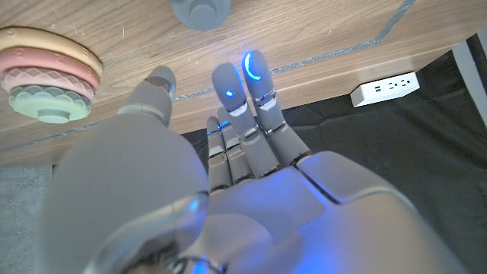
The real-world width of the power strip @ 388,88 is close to 5.6 centimetres.
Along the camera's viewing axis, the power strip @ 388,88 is 46.9 centimetres out.
